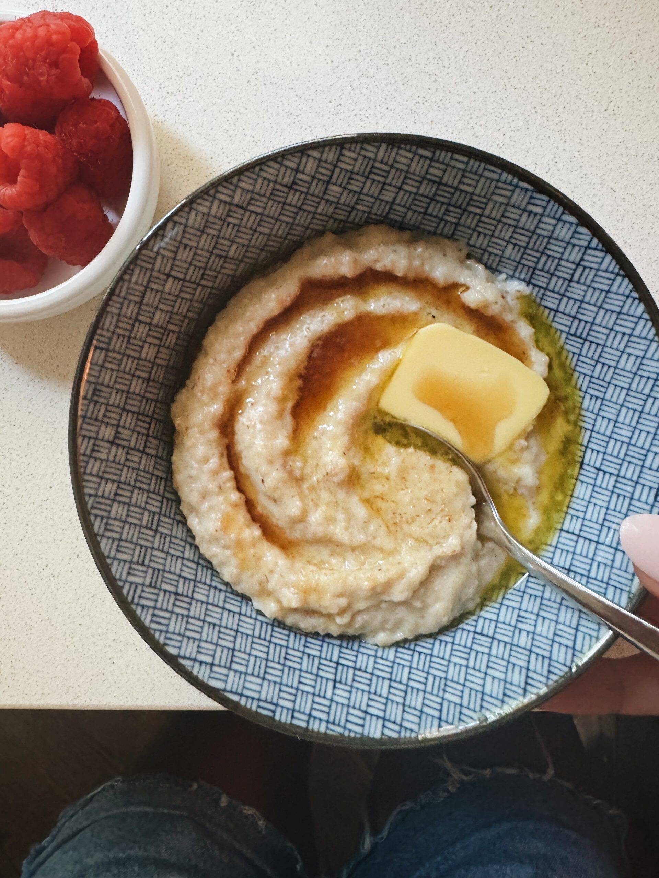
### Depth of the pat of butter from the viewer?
about 0.240 m

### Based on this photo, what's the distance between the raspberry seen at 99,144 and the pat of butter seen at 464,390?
about 0.106 m

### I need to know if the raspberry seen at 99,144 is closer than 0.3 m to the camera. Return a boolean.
true

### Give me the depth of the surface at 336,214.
about 0.235 m

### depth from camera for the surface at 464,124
about 0.252 m

